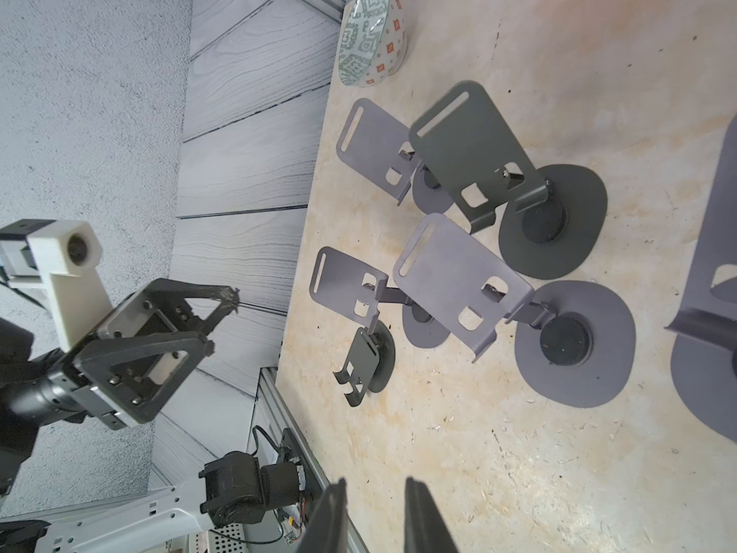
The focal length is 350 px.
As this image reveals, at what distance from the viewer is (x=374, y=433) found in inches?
16.68

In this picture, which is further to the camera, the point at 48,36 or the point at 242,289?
the point at 242,289

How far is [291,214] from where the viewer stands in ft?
2.438

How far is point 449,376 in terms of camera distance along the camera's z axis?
0.333 m

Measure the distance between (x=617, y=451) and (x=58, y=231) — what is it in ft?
1.244

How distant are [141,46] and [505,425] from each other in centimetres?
71.9

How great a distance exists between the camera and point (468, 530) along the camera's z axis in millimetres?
294

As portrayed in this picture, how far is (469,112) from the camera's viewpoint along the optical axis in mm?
204

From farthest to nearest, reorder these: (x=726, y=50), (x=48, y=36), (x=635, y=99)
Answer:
(x=48, y=36)
(x=635, y=99)
(x=726, y=50)

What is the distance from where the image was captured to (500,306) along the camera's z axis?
0.212 meters

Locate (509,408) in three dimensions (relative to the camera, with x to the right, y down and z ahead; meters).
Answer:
(0.117, 0.102, 0.276)

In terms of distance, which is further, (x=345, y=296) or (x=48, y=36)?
(x=48, y=36)

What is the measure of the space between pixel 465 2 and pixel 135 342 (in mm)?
428

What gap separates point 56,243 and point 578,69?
0.376 m

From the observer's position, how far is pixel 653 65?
22.3cm

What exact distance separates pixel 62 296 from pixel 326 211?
41.5 cm

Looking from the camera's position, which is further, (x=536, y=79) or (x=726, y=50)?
(x=536, y=79)

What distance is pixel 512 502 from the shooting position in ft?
0.865

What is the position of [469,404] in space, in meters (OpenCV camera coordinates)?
(0.093, 0.111, 0.310)

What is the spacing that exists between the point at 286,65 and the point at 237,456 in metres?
0.646

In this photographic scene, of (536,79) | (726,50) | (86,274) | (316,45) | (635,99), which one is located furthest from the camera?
(316,45)

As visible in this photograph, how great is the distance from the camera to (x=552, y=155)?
10.72 inches

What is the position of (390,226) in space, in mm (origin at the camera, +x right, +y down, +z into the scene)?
(29, -57, 447)
